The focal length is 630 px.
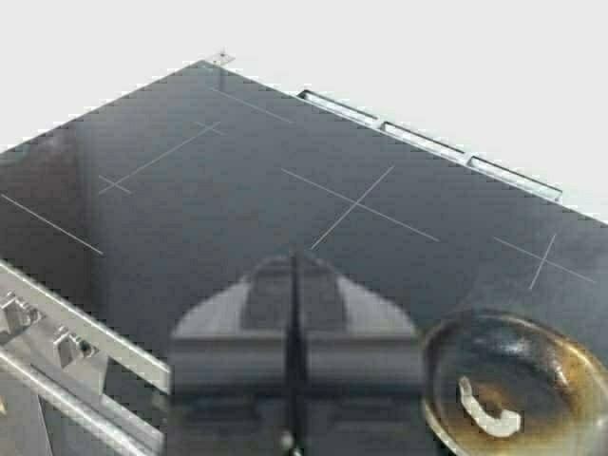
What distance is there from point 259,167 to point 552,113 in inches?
15.04

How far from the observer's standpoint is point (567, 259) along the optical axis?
0.748 m

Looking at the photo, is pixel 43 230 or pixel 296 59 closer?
pixel 43 230

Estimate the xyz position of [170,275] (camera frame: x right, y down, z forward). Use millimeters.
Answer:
(-137, 30, 640)

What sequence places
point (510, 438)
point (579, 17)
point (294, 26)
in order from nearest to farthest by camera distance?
point (510, 438) → point (579, 17) → point (294, 26)

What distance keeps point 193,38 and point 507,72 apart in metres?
0.499

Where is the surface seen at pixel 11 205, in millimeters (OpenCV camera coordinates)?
(-321, -44, 689)

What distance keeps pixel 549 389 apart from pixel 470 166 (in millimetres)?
379

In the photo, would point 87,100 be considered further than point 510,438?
Yes

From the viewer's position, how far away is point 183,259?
65.9cm

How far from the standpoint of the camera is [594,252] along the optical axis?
2.513 feet

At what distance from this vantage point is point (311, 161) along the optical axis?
82.4 centimetres

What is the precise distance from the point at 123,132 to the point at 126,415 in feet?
1.230

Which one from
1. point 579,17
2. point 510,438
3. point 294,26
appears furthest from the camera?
point 294,26

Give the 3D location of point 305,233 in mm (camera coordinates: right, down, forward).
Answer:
(-1, -15, 717)

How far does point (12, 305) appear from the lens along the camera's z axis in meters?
0.661

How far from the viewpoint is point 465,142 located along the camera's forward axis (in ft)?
2.937

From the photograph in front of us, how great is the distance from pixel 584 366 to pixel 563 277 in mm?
155

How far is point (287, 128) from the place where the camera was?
878 mm

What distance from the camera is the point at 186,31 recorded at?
40.02 inches

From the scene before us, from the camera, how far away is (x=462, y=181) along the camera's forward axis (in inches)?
33.10

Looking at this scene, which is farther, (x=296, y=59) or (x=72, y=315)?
(x=296, y=59)

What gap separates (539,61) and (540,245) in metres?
0.230
